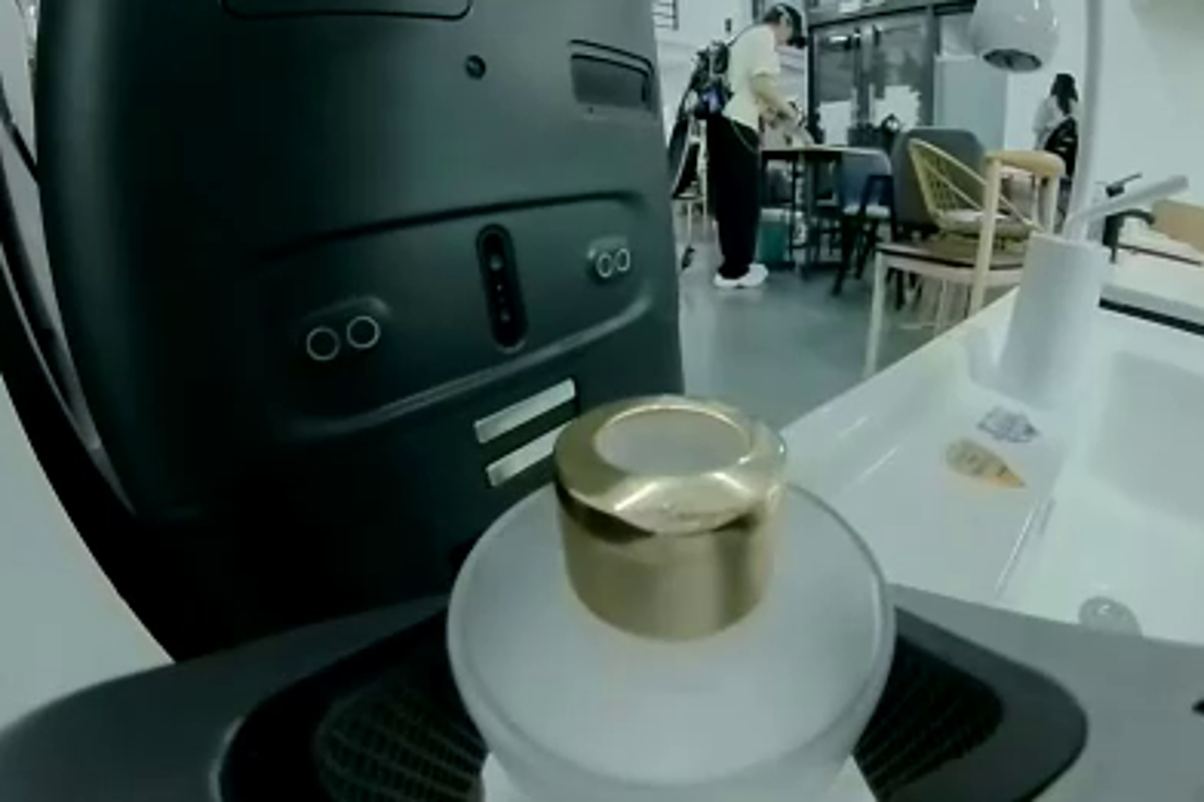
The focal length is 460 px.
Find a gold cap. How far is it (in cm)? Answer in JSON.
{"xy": [664, 483], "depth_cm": 6.8}
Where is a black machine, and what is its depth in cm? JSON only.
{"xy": [351, 118], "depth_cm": 21.8}
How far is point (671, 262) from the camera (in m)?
0.506
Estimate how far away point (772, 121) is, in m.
2.075
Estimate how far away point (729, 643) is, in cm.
7.3
